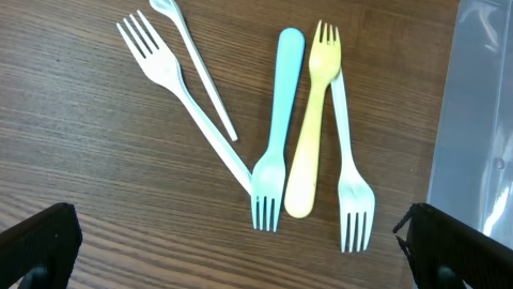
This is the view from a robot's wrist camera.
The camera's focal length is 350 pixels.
[request] hmm, the white fork at (357, 197)... left of my hand or right?
A: left
B: right
[reply] B
[request] Which way is the yellow fork at (326, 52) from the fingertips, left or right, and how far?
A: right 6.6 centimeters
B: left 6.6 centimeters
[reply] A
[request] Where is the pale plastic utensil at (269, 169) left-right relative to the gripper fingers, and how far?
[reply] Right 1.9 centimeters.
[request] With 30 centimeters more along my pointing direction, would I still be short of the yellow fork at (326, 52)?
A: No
B: Yes
[reply] A
